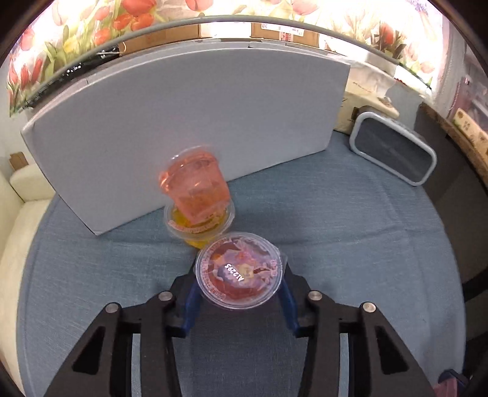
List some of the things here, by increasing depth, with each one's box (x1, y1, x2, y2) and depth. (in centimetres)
1. large white box: [22, 39, 349, 235]; 8.9 cm
2. beige tissue box: [334, 80, 399, 135]; 19.7 cm

